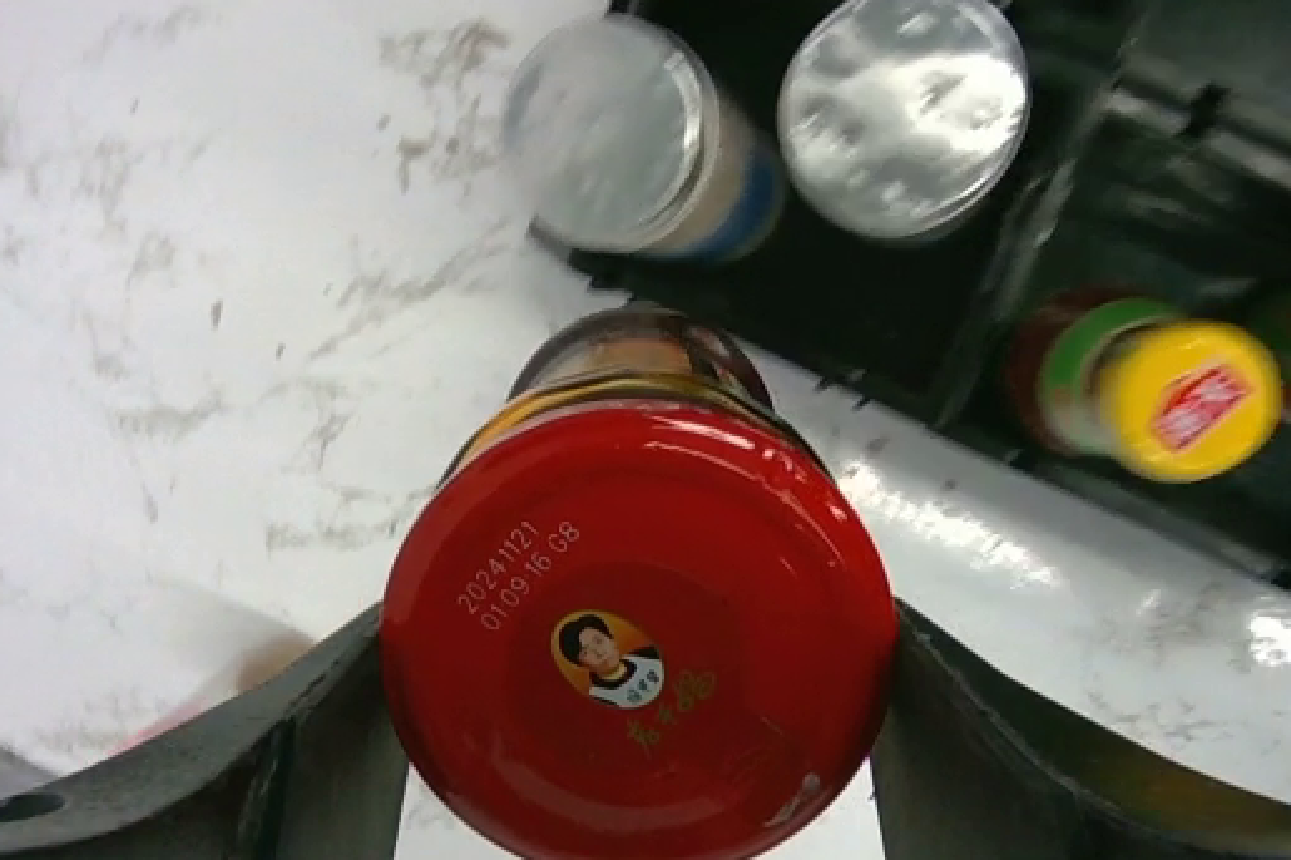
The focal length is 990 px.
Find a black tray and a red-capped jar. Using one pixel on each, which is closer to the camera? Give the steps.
Black tray: at (1232, 43), depth ≈ 35.2 cm
Red-capped jar: at (642, 613), depth ≈ 12.0 cm
Depths: 12.0 < 35.2
Closer: red-capped jar
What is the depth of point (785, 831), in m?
0.127
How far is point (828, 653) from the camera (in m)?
0.121
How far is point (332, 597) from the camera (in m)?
0.490
